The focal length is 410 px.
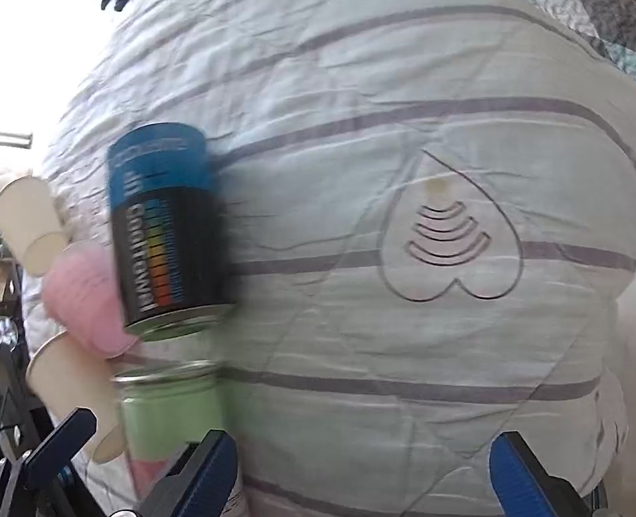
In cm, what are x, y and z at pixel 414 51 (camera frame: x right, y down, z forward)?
(4.4, -10.4, 18.2)

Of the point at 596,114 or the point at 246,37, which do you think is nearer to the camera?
the point at 596,114

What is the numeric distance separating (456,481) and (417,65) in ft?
0.647

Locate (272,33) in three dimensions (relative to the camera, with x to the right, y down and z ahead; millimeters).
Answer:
(-31, -141, 229)

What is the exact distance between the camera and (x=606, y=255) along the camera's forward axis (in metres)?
0.144

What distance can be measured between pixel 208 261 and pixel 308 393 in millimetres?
84

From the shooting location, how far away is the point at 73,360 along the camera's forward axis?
25.8 centimetres

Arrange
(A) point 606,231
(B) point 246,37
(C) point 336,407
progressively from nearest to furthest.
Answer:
1. (A) point 606,231
2. (C) point 336,407
3. (B) point 246,37

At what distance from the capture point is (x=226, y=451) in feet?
0.346

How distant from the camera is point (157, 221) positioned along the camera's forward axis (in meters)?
0.194

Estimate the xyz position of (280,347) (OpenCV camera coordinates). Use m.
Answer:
(-0.020, 0.046, 0.211)

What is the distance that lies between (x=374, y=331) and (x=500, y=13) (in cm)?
17.2

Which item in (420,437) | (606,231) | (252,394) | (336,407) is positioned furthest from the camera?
(252,394)

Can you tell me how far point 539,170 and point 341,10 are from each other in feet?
0.465

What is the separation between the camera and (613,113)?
0.160 metres

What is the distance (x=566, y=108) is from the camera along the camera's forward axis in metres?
0.150

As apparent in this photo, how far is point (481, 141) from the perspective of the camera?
0.164 meters

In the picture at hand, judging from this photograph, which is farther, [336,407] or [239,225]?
[239,225]

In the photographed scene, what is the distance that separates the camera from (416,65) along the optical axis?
0.594 feet

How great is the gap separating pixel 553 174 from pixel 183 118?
9.01 inches

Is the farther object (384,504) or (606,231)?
(384,504)

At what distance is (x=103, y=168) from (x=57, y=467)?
0.790 ft

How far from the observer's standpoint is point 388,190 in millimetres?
184
